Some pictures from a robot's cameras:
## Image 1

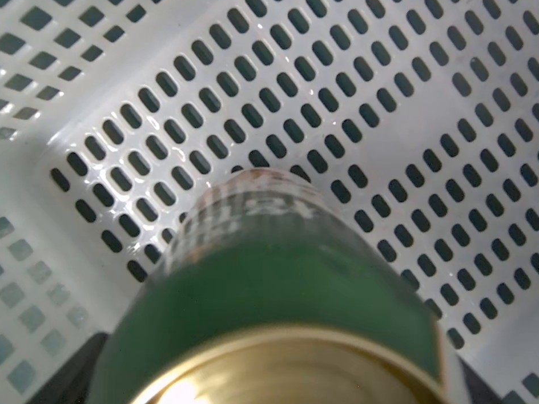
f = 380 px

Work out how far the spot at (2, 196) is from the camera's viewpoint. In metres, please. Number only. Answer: 0.135
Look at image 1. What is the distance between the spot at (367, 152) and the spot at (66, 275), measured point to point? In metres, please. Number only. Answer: 0.128
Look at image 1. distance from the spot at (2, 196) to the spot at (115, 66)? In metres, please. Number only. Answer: 0.060
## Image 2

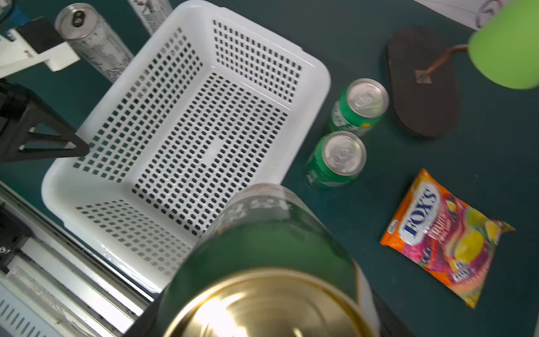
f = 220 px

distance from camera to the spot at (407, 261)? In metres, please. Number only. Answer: 0.371
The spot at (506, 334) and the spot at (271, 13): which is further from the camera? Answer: spot at (271, 13)
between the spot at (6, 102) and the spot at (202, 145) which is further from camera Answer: spot at (202, 145)
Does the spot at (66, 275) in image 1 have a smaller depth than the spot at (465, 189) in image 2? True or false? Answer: true
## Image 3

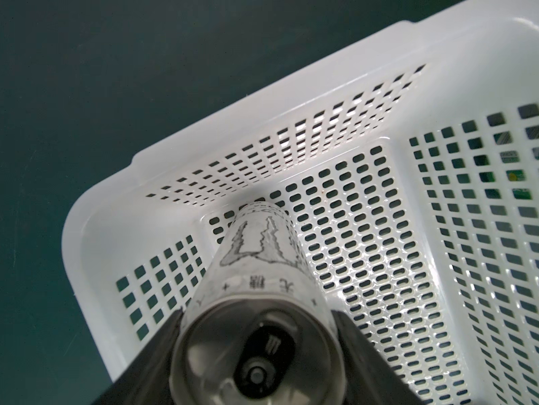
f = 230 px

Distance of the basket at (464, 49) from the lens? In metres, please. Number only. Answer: 0.102
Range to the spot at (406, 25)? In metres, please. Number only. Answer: 0.096
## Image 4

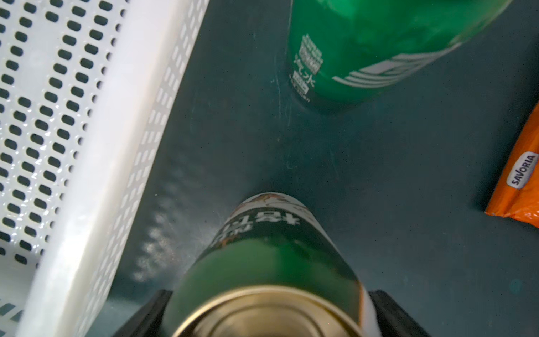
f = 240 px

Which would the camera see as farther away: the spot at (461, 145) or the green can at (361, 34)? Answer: spot at (461, 145)
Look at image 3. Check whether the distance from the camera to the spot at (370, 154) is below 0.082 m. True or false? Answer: false
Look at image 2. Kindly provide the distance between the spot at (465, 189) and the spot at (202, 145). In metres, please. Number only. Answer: 0.475
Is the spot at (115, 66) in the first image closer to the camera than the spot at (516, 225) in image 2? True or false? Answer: true
